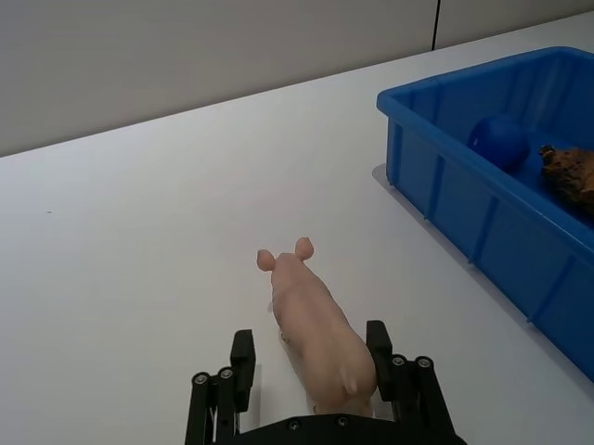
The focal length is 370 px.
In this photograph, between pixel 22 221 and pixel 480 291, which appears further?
pixel 22 221

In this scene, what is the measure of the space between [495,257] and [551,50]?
0.202 meters

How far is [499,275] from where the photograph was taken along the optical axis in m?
0.211

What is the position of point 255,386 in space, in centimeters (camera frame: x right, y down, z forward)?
(-2.2, 8.8, 18.8)

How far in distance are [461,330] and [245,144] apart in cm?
26.0

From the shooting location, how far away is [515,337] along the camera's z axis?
19.4 centimetres

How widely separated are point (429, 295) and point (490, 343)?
41mm

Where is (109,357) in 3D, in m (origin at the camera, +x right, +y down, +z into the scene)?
(-0.107, 0.079, 0.205)

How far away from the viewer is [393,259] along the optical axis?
242 millimetres

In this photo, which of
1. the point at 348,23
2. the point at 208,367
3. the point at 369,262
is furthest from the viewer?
the point at 348,23

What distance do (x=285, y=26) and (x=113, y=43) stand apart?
19.3 centimetres

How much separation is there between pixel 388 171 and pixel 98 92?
32.9cm

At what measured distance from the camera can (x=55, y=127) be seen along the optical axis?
404 millimetres

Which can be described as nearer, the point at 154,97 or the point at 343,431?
the point at 343,431

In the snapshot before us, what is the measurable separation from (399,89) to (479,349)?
0.179 meters

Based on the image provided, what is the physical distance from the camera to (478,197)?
0.663ft

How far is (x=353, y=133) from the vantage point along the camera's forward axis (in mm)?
367

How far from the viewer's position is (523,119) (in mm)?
323

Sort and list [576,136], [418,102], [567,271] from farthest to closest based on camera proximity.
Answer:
[576,136]
[418,102]
[567,271]

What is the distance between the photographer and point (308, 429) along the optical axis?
0.391ft

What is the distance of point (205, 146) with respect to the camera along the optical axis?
0.371 m

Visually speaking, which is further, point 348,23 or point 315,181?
point 348,23

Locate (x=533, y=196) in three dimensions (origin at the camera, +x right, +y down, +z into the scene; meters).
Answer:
(0.107, -0.010, 0.166)
